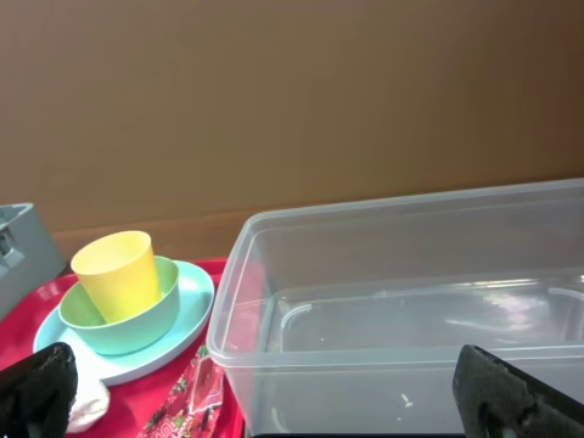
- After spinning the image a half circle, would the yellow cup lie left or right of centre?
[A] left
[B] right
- [B] right
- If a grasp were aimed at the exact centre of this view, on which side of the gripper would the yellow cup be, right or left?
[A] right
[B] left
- [B] left
